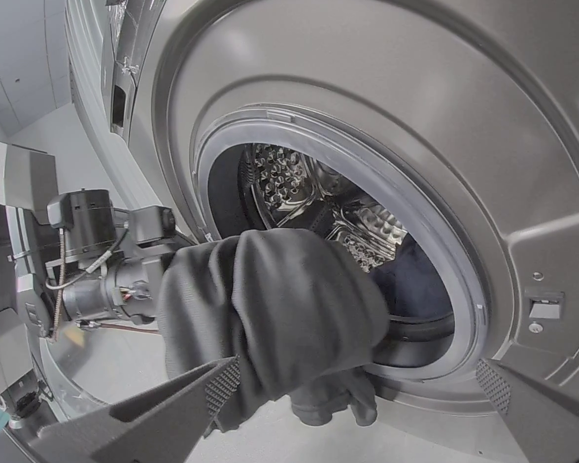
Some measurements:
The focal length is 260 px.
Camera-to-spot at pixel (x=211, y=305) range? Estimated at 17.3 centimeters.
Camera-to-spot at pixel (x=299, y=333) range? Estimated at 18.4 centimeters.
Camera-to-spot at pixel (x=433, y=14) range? Estimated at 6.0 centimeters.
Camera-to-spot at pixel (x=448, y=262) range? Estimated at 11.6 centimeters.
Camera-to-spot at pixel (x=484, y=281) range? Estimated at 11.0 centimeters.
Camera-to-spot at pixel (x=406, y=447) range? Estimated at 39.1 centimeters.
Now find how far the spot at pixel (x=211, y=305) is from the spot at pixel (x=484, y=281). ~17.1 centimeters
